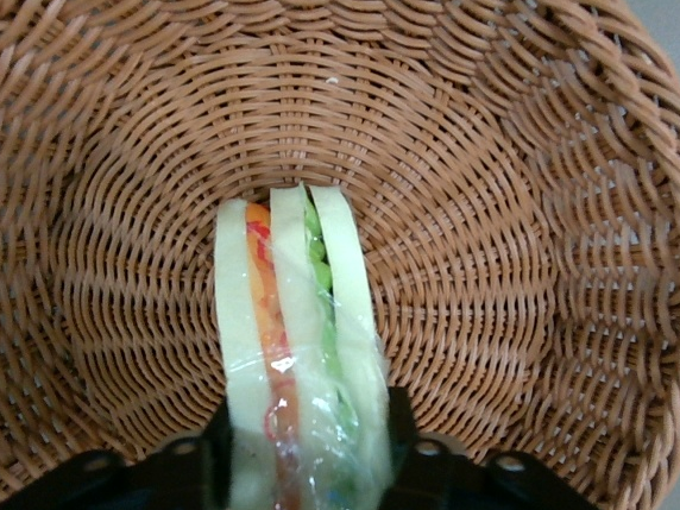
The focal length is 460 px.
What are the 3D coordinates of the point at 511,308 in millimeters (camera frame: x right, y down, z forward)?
(71, 22, 188)

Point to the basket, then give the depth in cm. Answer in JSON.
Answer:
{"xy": [520, 208], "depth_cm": 18.3}

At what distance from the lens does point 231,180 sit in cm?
18.8

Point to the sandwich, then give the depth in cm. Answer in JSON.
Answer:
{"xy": [298, 315], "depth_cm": 14.2}

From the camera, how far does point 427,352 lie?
0.640 feet

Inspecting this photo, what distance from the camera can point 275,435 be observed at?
0.441 ft

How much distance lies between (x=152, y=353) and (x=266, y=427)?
3.69 inches

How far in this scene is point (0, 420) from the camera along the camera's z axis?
7.50 inches

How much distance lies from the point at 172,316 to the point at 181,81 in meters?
0.096

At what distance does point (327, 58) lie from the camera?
0.177 m

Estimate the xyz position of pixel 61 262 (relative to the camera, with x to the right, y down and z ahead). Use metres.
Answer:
(-0.119, 0.003, 0.200)

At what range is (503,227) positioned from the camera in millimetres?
184

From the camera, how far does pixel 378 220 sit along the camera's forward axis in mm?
187

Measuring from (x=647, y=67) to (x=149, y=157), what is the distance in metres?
0.176

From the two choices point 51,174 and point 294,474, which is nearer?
point 294,474

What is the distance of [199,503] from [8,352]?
0.150 metres

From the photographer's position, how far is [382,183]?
185 mm

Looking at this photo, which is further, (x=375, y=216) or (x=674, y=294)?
(x=375, y=216)

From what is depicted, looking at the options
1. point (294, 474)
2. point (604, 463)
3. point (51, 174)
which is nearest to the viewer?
point (294, 474)
